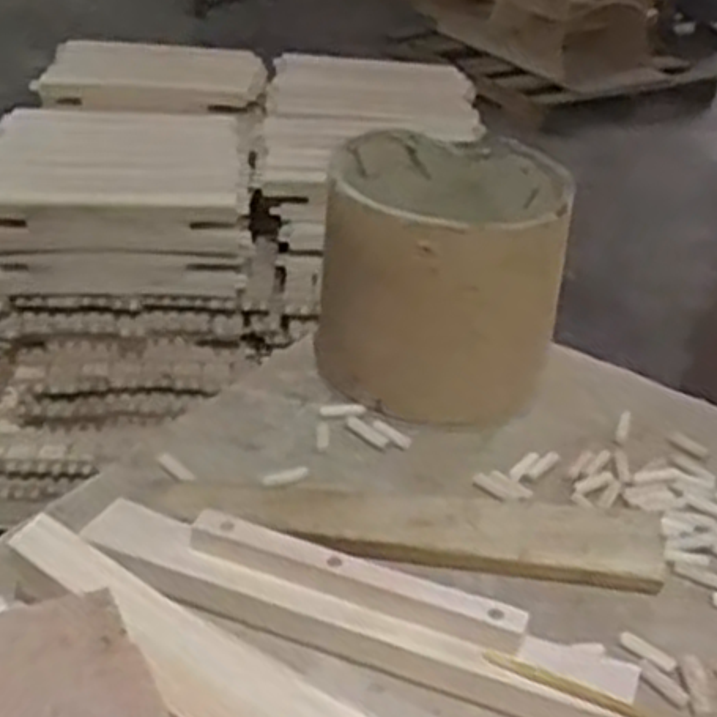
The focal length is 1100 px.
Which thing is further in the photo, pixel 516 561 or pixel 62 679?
pixel 516 561

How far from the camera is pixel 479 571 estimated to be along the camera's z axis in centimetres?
79.2

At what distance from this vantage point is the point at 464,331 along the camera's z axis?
0.90 metres

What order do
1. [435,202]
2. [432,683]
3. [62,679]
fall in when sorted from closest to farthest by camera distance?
1. [62,679]
2. [432,683]
3. [435,202]

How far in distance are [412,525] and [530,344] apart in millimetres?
213

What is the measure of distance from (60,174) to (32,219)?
0.404 feet

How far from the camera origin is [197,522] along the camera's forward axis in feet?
2.50

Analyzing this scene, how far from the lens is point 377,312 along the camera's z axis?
0.89 meters

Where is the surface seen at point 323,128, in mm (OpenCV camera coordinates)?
(-62, -411, 1954)

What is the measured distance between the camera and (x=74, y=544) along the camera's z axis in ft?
2.21

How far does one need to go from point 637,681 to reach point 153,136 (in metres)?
1.40

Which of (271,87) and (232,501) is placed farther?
(271,87)

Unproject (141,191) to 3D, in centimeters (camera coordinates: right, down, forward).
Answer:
(-33.0, -25.5, 169.2)

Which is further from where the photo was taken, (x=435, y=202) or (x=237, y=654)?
(x=435, y=202)

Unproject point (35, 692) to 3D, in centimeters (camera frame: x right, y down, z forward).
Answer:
(-12.2, 12.6, 44.2)

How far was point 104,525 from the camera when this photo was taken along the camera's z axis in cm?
78.9

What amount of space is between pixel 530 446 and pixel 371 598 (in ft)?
0.91

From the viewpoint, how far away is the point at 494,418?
37.23 inches

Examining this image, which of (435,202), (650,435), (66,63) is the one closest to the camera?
(650,435)

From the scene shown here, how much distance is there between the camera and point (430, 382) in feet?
3.01

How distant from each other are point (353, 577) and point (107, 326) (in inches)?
45.91

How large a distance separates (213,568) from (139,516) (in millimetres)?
77

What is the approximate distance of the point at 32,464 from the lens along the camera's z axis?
1.91 meters
